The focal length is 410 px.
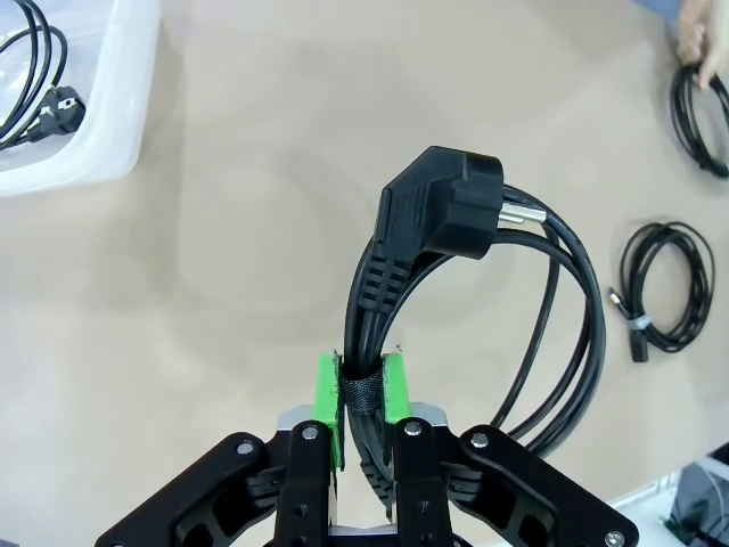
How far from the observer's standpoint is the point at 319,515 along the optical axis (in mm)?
76

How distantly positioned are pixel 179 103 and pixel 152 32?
2.77 inches

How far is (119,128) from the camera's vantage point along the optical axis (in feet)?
0.730

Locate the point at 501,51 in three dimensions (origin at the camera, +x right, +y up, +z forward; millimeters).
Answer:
(130, 215, 331)

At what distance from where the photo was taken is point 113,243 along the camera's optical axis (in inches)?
11.39

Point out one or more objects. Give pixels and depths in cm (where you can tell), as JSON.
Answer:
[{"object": "coiled power cable", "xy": [545, 342]}, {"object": "counter", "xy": [228, 263], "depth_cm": 30.4}]

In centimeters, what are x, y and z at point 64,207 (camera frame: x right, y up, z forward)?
(-25.2, 6.2, 28.1)

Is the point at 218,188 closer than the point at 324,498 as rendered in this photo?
No

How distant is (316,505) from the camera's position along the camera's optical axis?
0.079 meters

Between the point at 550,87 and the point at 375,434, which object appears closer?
the point at 375,434

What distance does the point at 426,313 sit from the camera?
327 mm

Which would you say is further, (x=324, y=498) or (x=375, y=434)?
(x=375, y=434)

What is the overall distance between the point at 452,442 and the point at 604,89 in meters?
0.414

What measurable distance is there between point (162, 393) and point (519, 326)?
1.001ft

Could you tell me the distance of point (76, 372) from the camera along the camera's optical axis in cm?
28.7

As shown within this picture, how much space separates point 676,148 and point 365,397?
46.9cm

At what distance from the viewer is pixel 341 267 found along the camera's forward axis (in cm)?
31.6

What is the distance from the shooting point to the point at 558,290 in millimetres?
344
